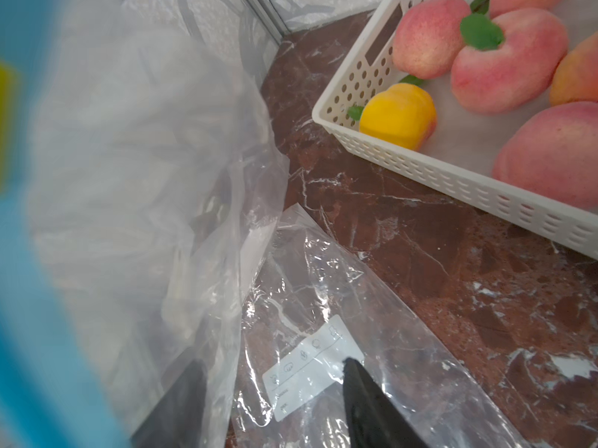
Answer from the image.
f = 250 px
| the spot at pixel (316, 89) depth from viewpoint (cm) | 45 |
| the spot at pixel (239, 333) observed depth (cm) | 37 |
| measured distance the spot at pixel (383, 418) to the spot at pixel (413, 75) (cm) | 35 |
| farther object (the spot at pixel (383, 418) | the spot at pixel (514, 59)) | spot at pixel (514, 59) |
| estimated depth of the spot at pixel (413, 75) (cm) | 32 |
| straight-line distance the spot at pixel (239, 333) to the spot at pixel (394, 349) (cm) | 22 |
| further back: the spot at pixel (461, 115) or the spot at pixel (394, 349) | spot at pixel (461, 115) |
